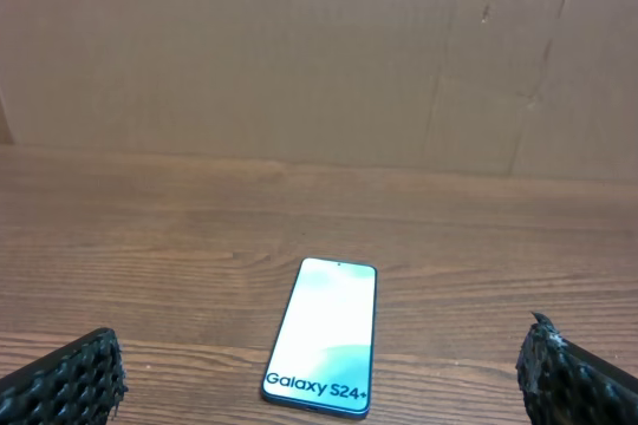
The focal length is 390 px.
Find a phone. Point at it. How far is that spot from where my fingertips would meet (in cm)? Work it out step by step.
Where the fingertips would meet: at (305, 349), depth ≈ 9.5 cm
Phone: at (317, 376), depth ≈ 27.1 cm
Ahead = object depth − fingertip depth = 27.1 − 9.5 = 17.6 cm
Right of the fingertips ≈ 0.7 cm
Down from the fingertips ≈ 8.1 cm
Total distance = √(ahead² + right² + down²) = √(17.6² + 0.7² + 8.1²) = 19.4 cm
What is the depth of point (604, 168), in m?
0.60
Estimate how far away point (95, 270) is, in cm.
36.8
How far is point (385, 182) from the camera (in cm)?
56.7
